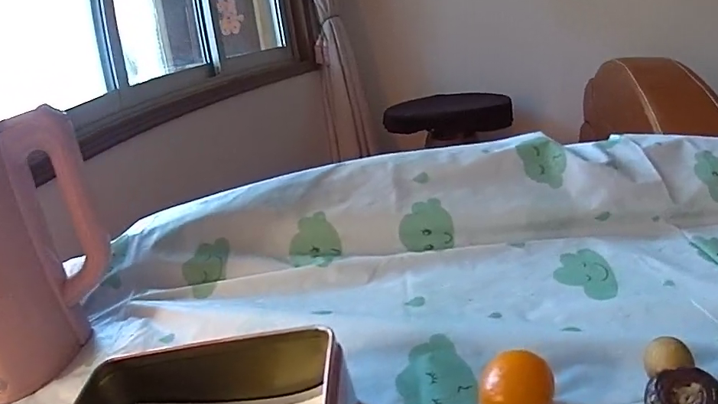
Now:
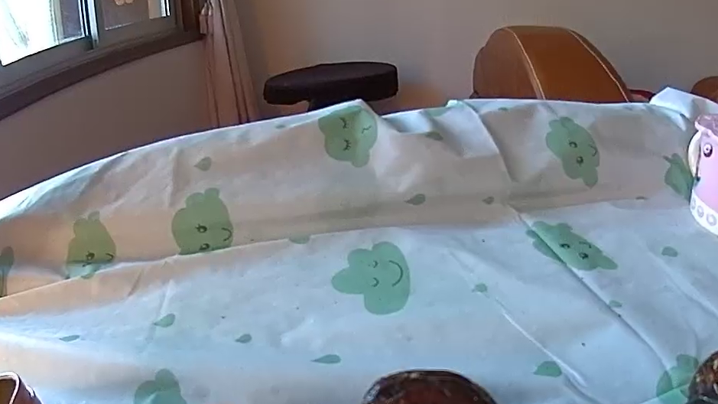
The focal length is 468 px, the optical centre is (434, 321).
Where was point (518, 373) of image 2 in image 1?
[708, 340]
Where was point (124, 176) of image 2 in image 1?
[343, 183]
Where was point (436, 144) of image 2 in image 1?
[614, 172]
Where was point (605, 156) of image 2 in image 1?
out of view
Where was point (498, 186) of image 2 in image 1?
[663, 207]
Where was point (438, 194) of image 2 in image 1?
[619, 212]
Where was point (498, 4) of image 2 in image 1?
[601, 35]
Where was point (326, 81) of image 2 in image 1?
[448, 111]
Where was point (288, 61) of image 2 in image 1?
[404, 91]
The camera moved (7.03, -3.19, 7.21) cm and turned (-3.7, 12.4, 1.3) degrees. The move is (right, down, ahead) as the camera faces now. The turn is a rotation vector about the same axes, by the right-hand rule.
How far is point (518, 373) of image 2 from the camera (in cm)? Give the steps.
Same point in image 1: (708, 340)
Lens distortion: too large to triangulate
Depth by eye ≈ 20.4 cm
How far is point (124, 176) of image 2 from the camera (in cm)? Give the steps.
Same point in image 1: (343, 183)
Lens distortion: too large to triangulate
Depth by eye ≈ 28.0 cm
